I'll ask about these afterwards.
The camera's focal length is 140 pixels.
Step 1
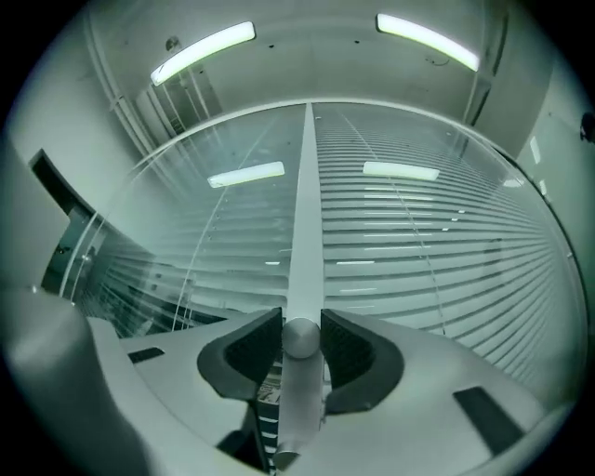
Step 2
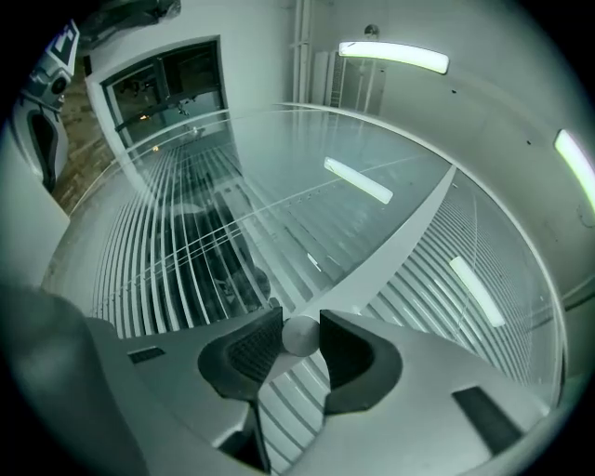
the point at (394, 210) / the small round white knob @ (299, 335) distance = 268mm
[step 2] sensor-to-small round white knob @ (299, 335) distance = 98mm
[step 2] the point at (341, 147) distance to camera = 424mm
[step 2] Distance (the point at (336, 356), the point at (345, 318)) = 28mm
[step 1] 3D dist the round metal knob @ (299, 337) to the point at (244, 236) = 155mm
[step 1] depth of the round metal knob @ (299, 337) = 100mm
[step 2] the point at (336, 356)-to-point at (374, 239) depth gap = 122mm
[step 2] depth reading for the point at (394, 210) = 242mm
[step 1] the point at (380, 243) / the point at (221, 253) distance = 221mm
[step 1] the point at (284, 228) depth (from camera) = 201mm
